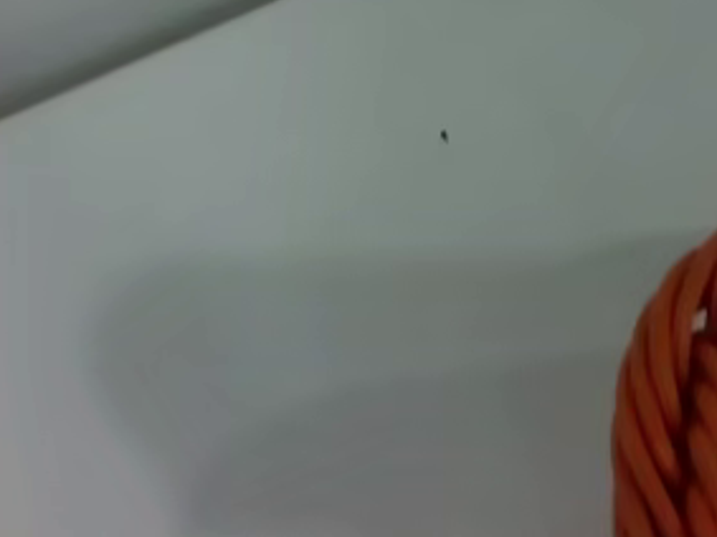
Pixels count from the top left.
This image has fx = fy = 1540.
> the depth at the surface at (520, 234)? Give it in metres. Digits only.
0.311
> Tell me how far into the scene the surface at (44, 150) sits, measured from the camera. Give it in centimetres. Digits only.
33.0
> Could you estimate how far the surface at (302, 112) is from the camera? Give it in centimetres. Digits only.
32.7
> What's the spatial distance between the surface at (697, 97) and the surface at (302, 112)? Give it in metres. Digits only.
0.083
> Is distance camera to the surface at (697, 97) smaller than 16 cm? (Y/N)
N.
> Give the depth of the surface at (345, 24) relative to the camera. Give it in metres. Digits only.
0.334
